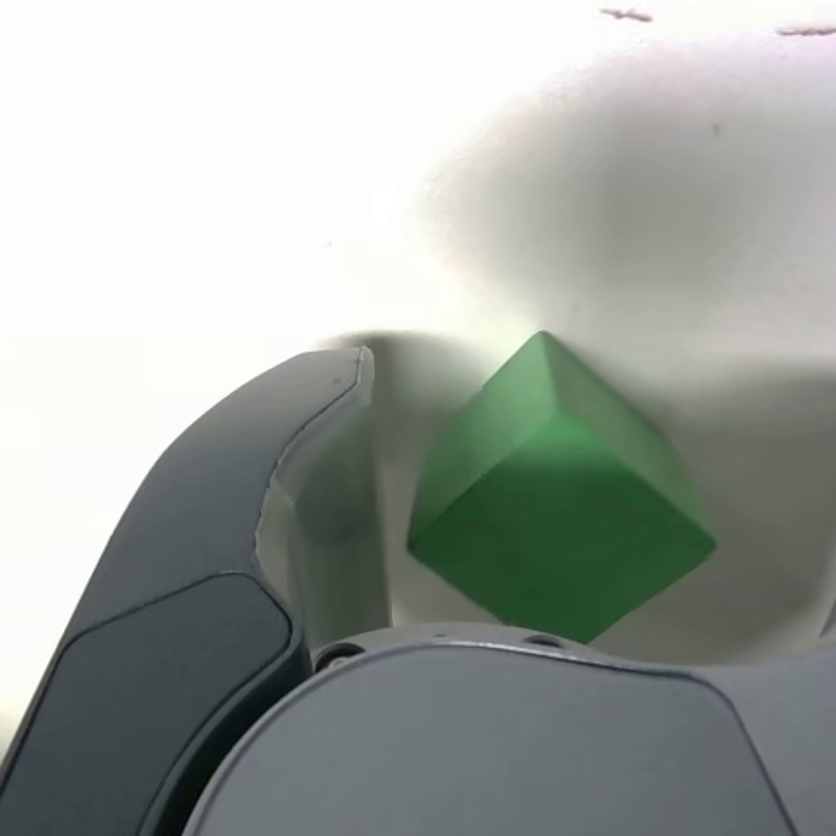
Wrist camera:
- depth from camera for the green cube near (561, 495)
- That's 0.11 m.
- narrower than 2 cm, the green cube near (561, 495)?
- no
